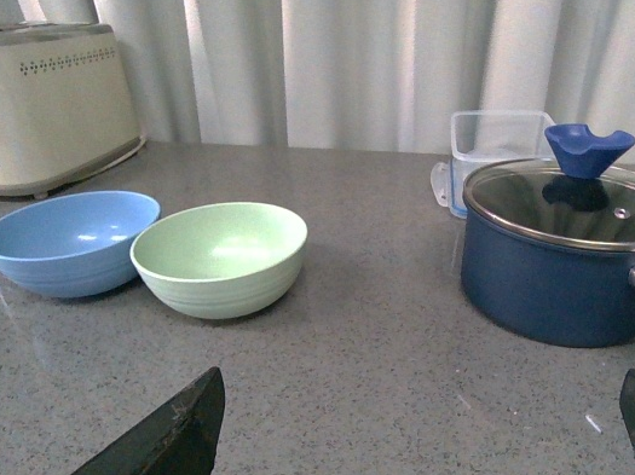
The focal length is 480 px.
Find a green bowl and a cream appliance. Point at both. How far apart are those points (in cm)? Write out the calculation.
Green bowl: pixel (219, 261), depth: about 44.0 cm
Cream appliance: pixel (63, 122), depth: about 61.7 cm
Gap in the image plane: about 31.9 cm
Depth gap = 61.7 - 44.0 = 17.7 cm
Distance = sqrt(gap in the image plane^2 + depth gap^2) = sqrt(31.9^2 + 17.7^2) = 36.5 cm
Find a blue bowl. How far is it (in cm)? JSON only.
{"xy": [85, 237], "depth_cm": 46.5}
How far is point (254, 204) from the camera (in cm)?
43.7
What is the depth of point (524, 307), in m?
0.350
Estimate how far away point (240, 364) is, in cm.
33.8
